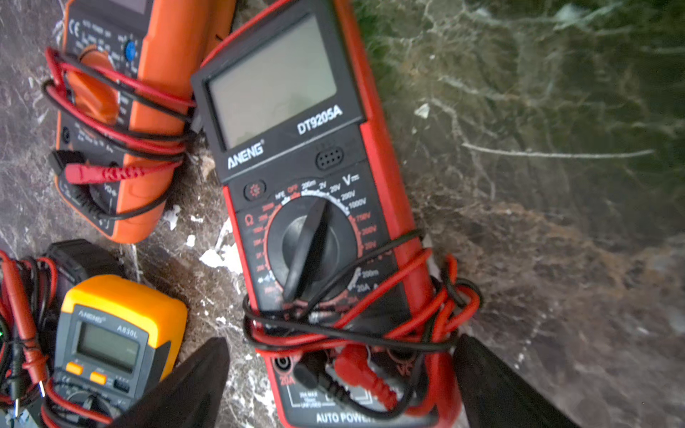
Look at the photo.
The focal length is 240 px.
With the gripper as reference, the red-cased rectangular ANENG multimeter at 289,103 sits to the left.
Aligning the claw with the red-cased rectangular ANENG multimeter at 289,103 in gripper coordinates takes 2.3 centimeters left and 8.2 centimeters up.
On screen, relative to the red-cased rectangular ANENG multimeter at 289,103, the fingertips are lower.
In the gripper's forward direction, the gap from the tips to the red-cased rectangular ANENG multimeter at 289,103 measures 5.2 centimeters.
